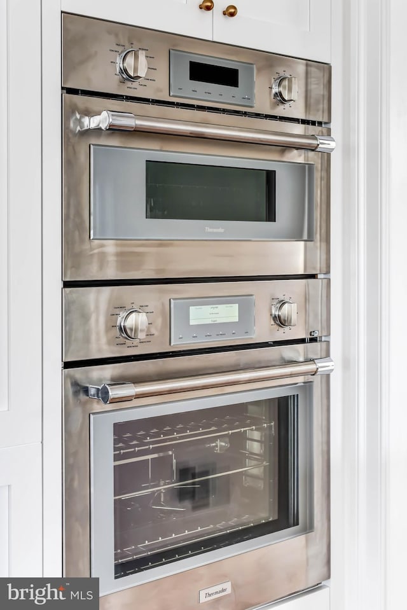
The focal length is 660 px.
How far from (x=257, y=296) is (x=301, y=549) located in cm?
57

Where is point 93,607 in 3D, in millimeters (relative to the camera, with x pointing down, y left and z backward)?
(526, 191, -1148)

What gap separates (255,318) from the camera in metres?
1.36

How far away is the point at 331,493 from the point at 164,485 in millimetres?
433

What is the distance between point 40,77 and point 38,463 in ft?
2.09

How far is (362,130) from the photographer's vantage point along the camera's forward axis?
1.46m

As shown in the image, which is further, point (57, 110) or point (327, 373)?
point (327, 373)

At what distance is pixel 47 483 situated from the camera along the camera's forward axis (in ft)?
3.65

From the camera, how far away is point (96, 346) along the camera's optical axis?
3.79ft

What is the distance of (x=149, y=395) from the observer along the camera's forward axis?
1.17 metres

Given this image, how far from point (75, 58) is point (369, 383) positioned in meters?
0.91

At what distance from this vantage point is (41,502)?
3.64 ft

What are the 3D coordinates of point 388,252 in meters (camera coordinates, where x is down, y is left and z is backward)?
(-0.12, -0.40, -1.44)

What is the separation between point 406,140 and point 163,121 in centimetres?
60

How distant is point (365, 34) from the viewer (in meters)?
1.44

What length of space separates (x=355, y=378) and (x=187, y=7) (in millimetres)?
851

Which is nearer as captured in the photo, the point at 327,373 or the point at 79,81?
the point at 79,81

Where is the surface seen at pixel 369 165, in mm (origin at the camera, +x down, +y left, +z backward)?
(-307, -366, -1455)

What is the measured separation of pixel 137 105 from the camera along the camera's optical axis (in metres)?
1.19

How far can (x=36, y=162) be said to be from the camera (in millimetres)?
1084
